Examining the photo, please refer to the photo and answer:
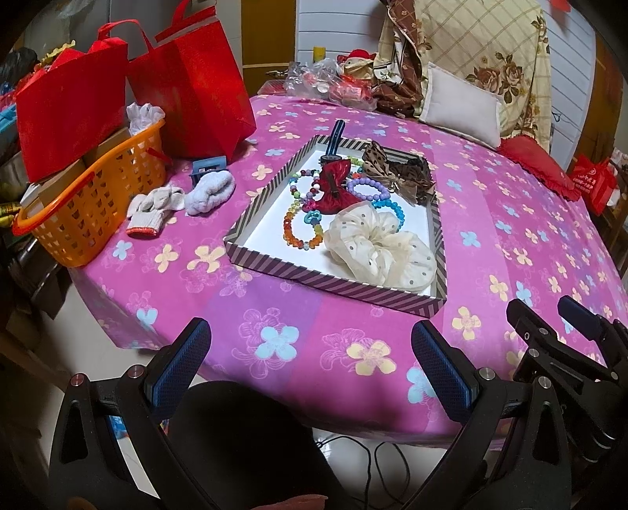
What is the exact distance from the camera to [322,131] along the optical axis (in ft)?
1.806

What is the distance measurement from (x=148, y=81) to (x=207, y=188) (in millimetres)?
249

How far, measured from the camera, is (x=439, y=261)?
23.9 centimetres

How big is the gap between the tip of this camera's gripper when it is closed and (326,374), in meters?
0.087

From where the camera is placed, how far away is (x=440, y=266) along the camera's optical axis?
0.757 ft

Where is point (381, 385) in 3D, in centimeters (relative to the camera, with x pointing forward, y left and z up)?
(17.9, -6.0, -11.0)

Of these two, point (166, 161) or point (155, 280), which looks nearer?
point (155, 280)

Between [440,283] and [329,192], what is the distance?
0.626 ft

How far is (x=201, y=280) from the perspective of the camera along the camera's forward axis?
0.800 feet

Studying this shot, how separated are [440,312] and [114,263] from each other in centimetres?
41.0

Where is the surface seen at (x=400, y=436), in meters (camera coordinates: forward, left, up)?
(0.157, -0.078, -0.157)

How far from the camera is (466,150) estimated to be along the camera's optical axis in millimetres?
581

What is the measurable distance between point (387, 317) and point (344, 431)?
0.118 meters

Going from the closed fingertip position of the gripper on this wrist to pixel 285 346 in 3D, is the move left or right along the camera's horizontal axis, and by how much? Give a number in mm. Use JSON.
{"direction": "left", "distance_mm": 21}

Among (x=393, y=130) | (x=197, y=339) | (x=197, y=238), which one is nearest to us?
(x=197, y=339)

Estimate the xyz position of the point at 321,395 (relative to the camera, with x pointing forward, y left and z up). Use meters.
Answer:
(0.174, -0.009, -0.113)

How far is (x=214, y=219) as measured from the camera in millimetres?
312

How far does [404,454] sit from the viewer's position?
49.5 centimetres

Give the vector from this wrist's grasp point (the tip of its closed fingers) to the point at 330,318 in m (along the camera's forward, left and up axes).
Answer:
(0.092, -0.019, -0.024)

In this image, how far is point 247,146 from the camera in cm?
46.1

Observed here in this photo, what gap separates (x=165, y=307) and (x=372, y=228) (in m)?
0.244

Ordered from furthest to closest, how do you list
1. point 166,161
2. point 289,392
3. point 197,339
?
1. point 166,161
2. point 289,392
3. point 197,339

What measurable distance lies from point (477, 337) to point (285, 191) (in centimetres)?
32.3

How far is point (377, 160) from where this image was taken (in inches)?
14.37

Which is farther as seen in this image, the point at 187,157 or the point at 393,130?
the point at 393,130

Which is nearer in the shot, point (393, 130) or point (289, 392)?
point (289, 392)

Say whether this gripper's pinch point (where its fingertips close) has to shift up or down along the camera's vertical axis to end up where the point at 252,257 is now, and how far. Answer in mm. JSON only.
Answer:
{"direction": "up", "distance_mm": 34}
